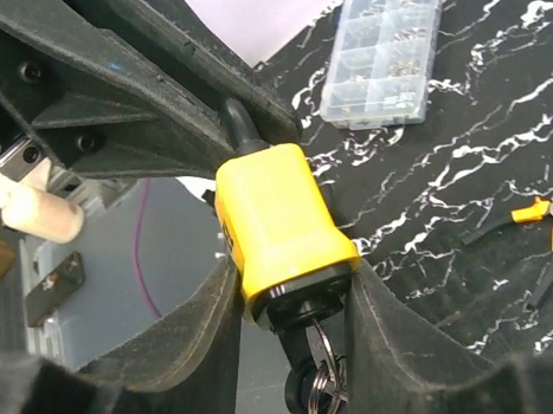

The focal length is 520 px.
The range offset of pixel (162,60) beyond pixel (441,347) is 7.1 centimeters.
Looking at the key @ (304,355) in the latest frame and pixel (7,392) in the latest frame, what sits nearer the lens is pixel (7,392) in the latest frame.
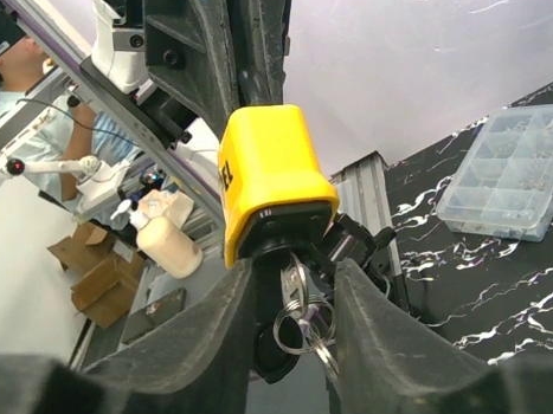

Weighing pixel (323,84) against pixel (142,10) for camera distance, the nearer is pixel (142,10).
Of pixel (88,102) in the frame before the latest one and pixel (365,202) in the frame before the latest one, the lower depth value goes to pixel (88,102) in the frame before the latest one.
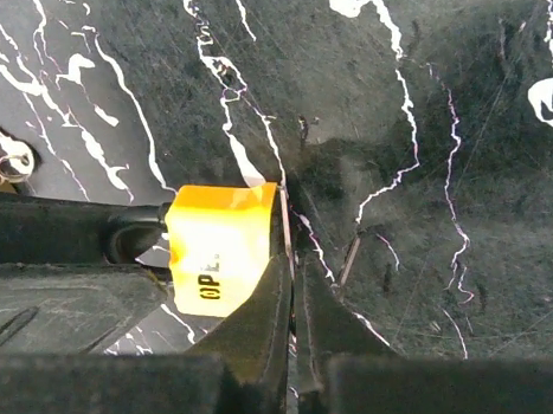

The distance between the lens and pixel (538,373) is 3.3 centimeters.
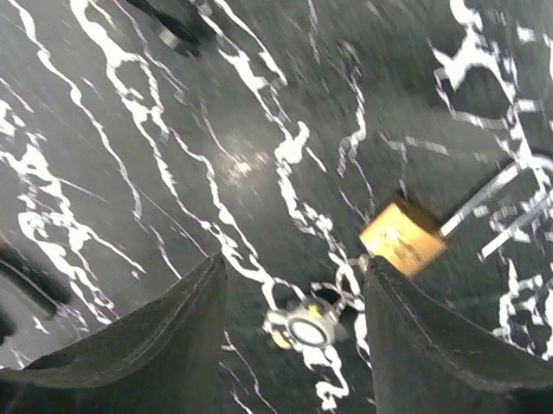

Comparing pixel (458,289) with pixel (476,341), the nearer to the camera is pixel (476,341).
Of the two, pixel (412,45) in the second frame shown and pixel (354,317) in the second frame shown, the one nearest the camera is pixel (354,317) in the second frame shown.
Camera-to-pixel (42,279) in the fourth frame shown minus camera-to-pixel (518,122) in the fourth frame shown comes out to 17.4 centimeters.
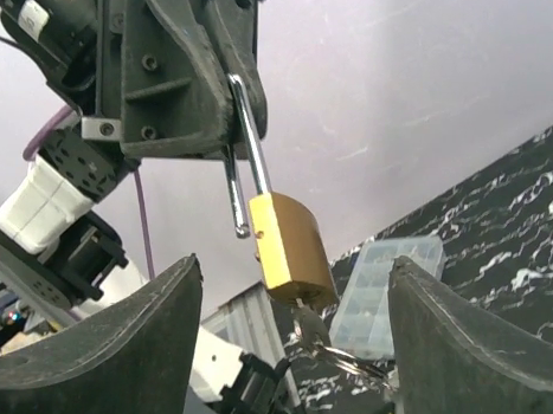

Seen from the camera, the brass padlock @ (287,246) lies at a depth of 12.7 centimeters.
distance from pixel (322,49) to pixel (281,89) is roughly 9.0 centimeters
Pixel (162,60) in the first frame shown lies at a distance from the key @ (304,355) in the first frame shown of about 9.3 centimeters.
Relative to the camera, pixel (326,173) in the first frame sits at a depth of 68.2 centimeters.
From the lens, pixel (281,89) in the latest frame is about 81.3 centimeters away.
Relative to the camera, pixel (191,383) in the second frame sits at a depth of 6.4 centimeters.
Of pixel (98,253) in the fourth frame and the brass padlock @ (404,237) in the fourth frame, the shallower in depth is the brass padlock @ (404,237) in the fourth frame.
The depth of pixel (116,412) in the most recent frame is 8.1 centimeters.
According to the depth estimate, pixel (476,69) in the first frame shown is 60.7 centimeters from the camera.
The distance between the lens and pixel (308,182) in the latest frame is 90.0 centimeters.
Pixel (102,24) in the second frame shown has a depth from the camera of 45.6 centimeters.
